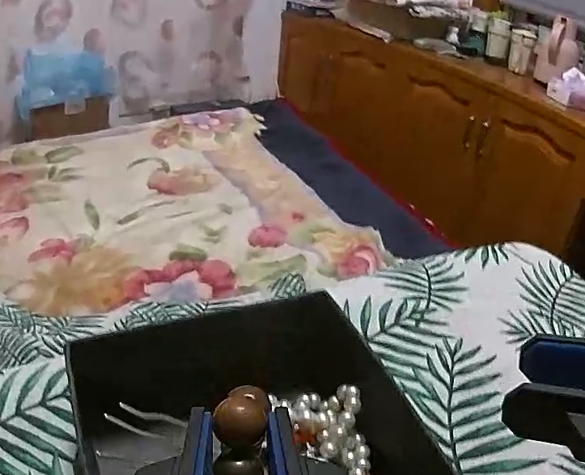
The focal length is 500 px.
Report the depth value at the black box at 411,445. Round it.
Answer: 0.19m.
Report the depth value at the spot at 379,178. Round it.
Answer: 1.84m.
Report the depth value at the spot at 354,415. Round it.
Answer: 0.22m.
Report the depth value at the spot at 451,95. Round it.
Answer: 1.47m.
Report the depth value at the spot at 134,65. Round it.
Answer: 1.88m.
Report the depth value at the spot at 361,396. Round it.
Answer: 0.22m.
